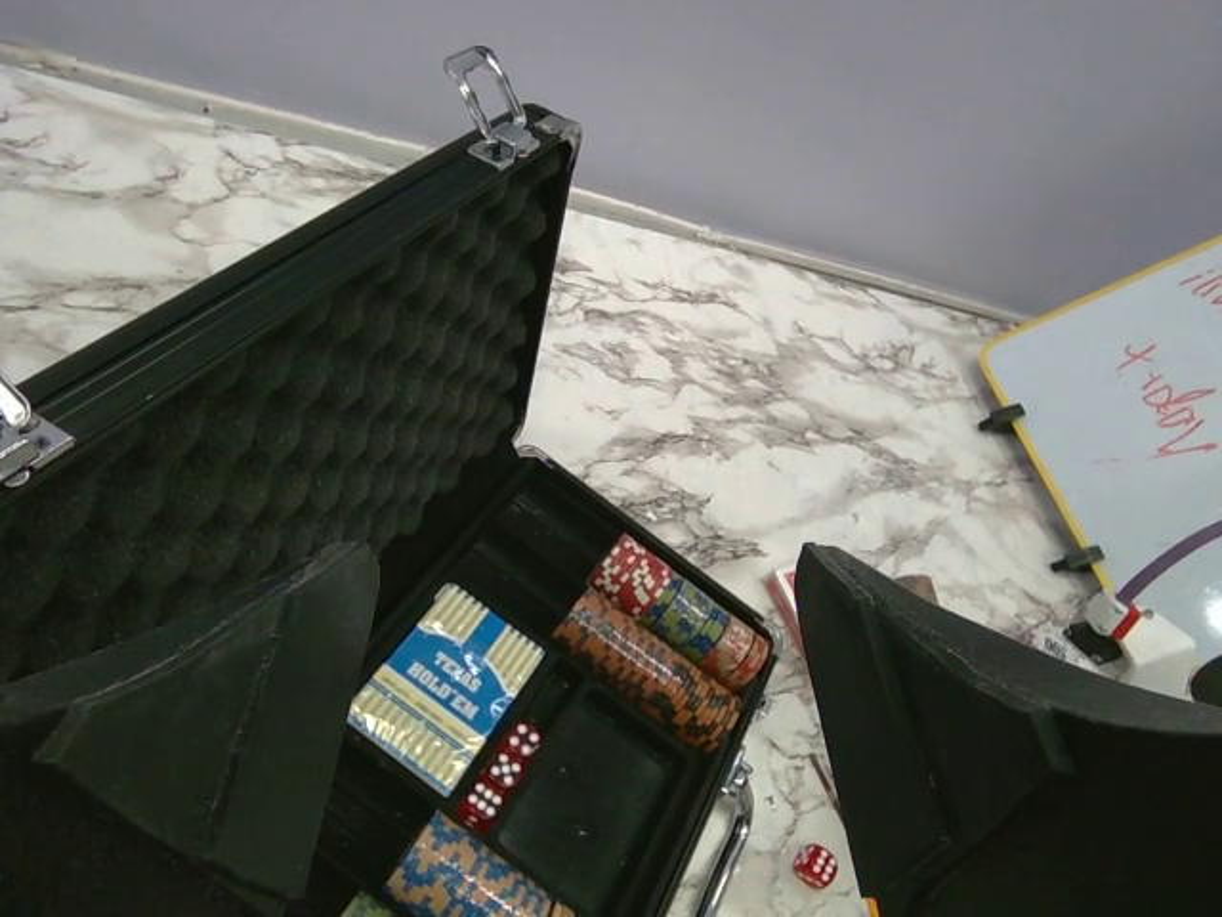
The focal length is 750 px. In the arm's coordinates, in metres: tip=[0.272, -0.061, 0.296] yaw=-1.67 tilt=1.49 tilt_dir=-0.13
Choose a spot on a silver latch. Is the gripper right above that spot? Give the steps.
Silver latch: at (506, 142)
Going straight down, the gripper lands at: (385, 809)
Error right in the picture ≈ -0.022 m (measured in the arm's xy plane; from this camera angle, the point appears right of the landing spot)
Error up in the picture ≈ 0.190 m
Picture right, in the arm's axes = (cos(yaw), sin(yaw)) = (cos(-1.67), sin(-1.67)) = (-0.099, -0.995)
Picture up, in the arm's axes = (-sin(yaw), cos(yaw)) = (0.995, -0.099)
Move = error right × picture right + error up × picture up = -0.022 × (-0.099, -0.995) + 0.190 × (0.995, -0.099) = (0.191, 0.003) m
Target = tip + move = (0.272, -0.061) + (0.191, 0.003) = (0.463, -0.058) m
Distance to move = √(0.191² + 0.003²) = 0.191 m
Lined up (within 0.02 m)? 0.191 ≥ 0.02, so no
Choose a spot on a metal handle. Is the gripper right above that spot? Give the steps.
Metal handle: at (736, 788)
Going straight down, the gripper lands at: (385, 809)
Error right in the picture ≈ 0.185 m
Error up in the picture ≈ 0.021 m
Picture right, in the arm's axes = (cos(yaw), sin(yaw)) = (cos(-1.67), sin(-1.67)) = (-0.099, -0.995)
Picture up, in the arm's axes = (-sin(yaw), cos(yaw)) = (0.995, -0.099)
Move = error right × picture right + error up × picture up = 0.185 × (-0.099, -0.995) + 0.021 × (0.995, -0.099) = (0.003, -0.186) m
Target = tip + move = (0.272, -0.061) + (0.003, -0.186) = (0.275, -0.247) m
Distance to move = √(0.003² + (-0.186)²) = 0.186 m
Lined up (within 0.02 m)? 0.186 ≥ 0.02, so no
